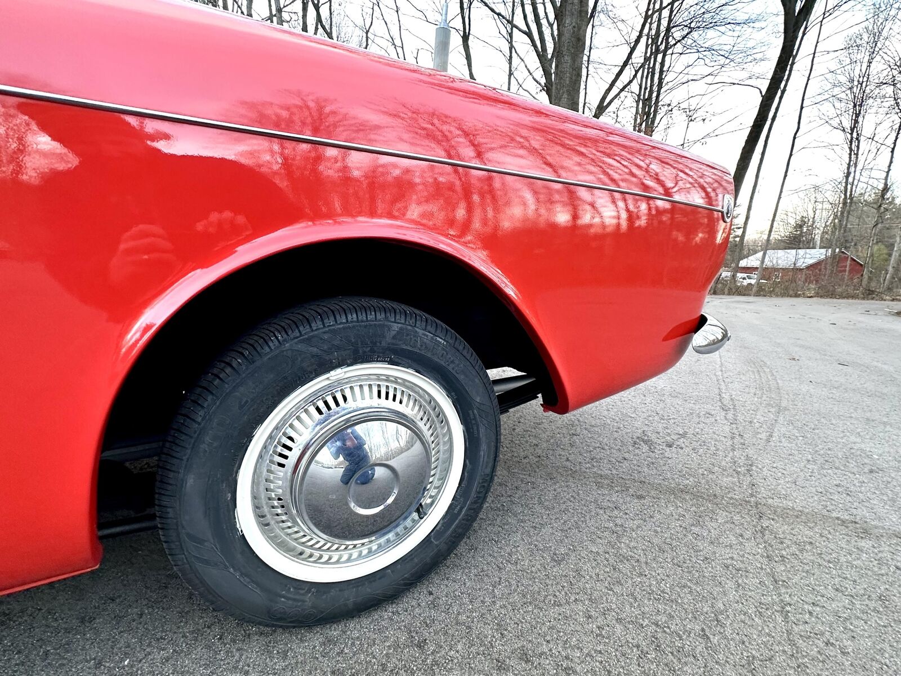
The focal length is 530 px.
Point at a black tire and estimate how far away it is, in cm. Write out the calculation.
Location: (251, 404)
Opposite edges: (181, 574), (446, 328)
Size in the image = √((446 - 181)² + (574 - 328)²) = 362 px
Actual size ≈ 53.0 cm
Distance = focal length · actual size / size in the image = 530 · 53.0 / 362 = 77.6 cm
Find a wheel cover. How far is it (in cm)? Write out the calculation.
Location: (351, 473)
Opposite edges: (255, 551), (446, 394)
Size in the image = √((446 - 255)² + (551 - 394)²) = 247 px
Actual size ≈ 39.1 cm
Distance = focal length · actual size / size in the image = 530 · 39.1 / 247 = 83.9 cm
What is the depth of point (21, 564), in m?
0.669
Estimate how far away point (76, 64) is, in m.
0.595
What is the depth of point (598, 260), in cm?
101.5
